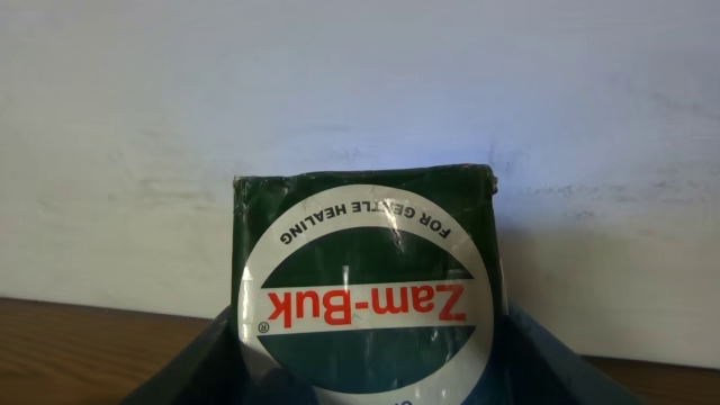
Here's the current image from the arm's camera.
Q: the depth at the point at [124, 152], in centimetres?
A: 20.9 centimetres
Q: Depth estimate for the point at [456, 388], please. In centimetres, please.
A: 7.3 centimetres
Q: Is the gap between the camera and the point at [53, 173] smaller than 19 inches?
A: Yes
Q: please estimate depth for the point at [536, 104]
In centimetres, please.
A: 14.7 centimetres
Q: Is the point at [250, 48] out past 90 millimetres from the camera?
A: Yes
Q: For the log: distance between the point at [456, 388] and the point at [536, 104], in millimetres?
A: 119 millimetres
